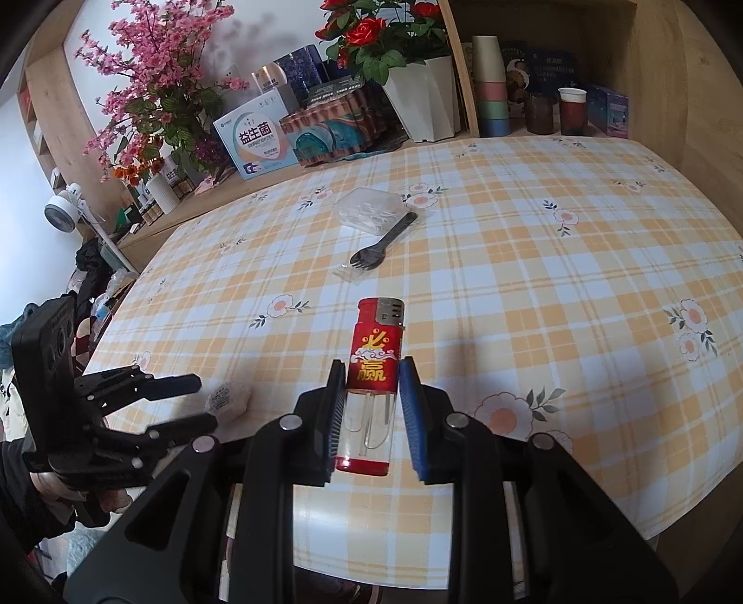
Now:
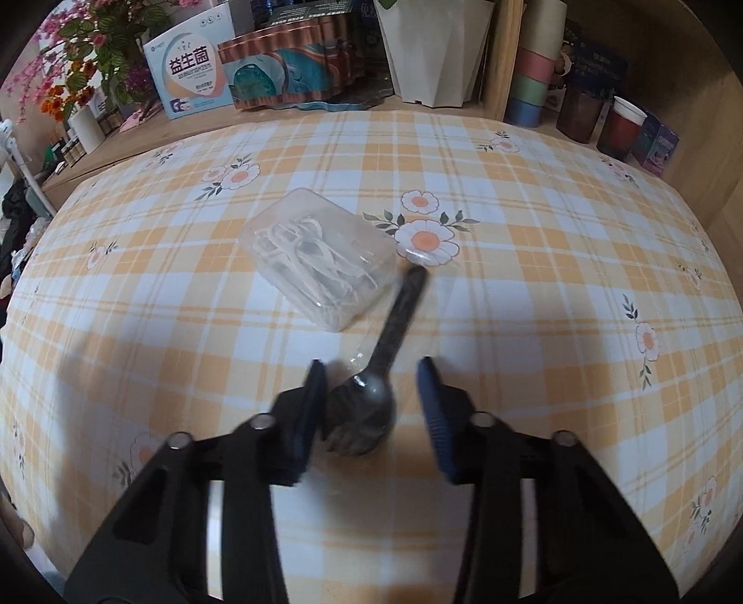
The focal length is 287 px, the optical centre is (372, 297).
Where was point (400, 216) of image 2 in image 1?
[408, 195]
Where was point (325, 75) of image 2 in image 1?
[359, 134]
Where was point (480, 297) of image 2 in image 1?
[446, 213]
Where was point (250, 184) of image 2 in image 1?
[329, 198]
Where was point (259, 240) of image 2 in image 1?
[342, 209]
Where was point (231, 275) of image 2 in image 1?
[329, 230]
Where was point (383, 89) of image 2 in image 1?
[400, 137]
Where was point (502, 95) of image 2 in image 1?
[472, 119]
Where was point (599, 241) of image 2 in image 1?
[529, 181]
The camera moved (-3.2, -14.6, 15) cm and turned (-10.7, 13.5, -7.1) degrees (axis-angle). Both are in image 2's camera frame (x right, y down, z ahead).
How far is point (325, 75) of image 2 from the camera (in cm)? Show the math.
Same point in image 1: (359, 134)
Lens distortion: too large to triangulate
Estimated depth ≈ 32.2 cm
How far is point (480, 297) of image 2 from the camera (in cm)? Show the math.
Same point in image 1: (446, 213)
Lens distortion: small
Corrected for the turn = (446, 213) rotated by (10.7, -13.5, 7.1) degrees = (393, 161)
Disparity in y = 161 - 297 = -136 px
Pixels from centre = 161 - 297 = -136 px
Depth = (focal length * move down - pixels from centre * move ahead) / disparity = (287 * (-14.6) - (-136) * 15) / (-136) = (-4190.2 - (-2040)) / (-136) = -2150.2 / (-136) = 15.8 cm
